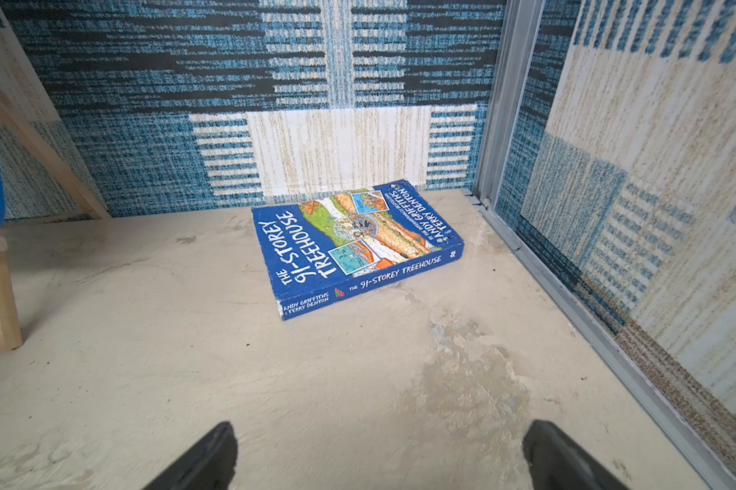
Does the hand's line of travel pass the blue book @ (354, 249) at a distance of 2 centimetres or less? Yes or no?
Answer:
No.
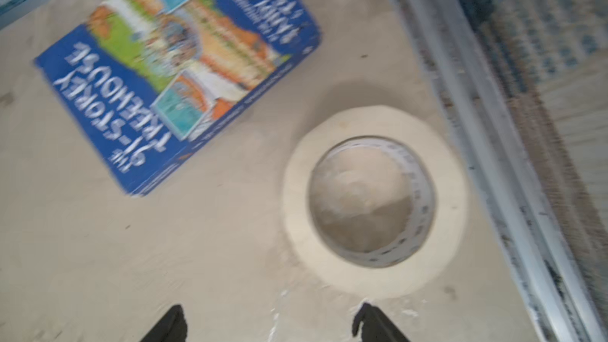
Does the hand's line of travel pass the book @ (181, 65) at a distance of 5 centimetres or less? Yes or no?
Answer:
No.
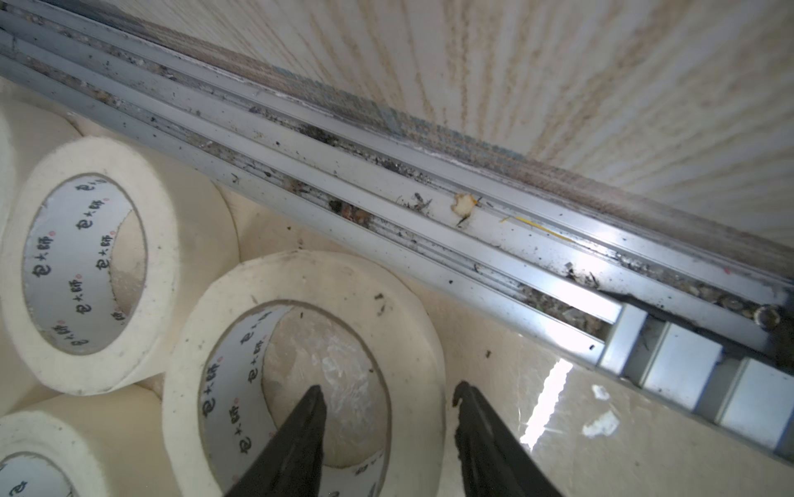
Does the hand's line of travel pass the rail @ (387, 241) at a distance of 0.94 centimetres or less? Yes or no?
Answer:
No.
